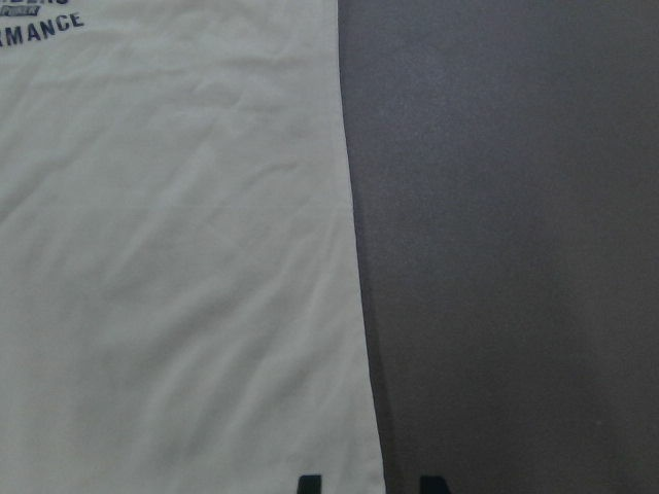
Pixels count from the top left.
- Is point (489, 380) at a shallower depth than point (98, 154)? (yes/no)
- Yes.
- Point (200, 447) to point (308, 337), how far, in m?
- Straight line: 0.053 metres.
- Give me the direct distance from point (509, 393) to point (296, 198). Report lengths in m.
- That's roughly 0.114 metres.
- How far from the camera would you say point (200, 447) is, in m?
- Roughly 0.166 metres.
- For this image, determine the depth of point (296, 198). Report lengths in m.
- I'd say 0.203 metres.
